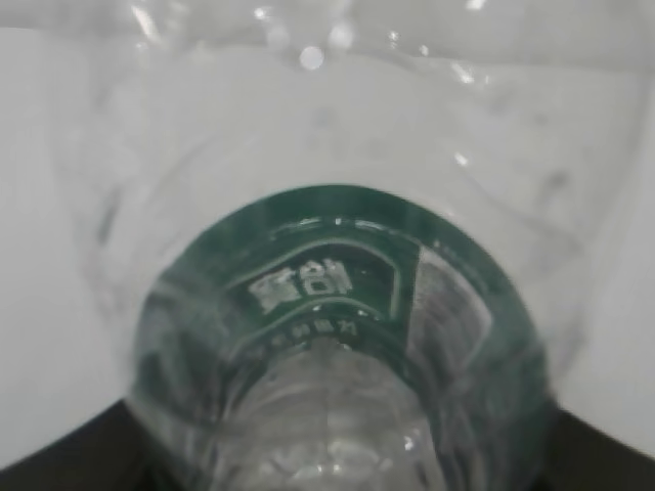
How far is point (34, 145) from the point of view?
0.255 m

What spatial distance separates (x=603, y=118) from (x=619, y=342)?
0.573 feet

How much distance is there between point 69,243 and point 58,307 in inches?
1.34

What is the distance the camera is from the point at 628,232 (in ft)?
0.726

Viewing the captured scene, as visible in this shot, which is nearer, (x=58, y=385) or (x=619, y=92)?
(x=58, y=385)

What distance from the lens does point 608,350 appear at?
0.172 metres

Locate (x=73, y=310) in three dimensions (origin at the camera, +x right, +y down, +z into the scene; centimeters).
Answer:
(-9.0, 2.9, 17.7)

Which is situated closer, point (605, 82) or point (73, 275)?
point (73, 275)

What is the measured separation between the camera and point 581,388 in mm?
160

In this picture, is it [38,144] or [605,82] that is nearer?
[38,144]

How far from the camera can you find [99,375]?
0.158 m

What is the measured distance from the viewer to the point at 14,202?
0.724 feet

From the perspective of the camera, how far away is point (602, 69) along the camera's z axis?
13.93 inches

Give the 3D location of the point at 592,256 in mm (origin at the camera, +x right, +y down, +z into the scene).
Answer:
(108, 12, 209)

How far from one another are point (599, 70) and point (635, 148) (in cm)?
10.3

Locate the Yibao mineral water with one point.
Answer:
(338,308)

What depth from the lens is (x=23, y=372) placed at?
15.7 centimetres

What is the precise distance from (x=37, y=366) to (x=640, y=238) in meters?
0.236
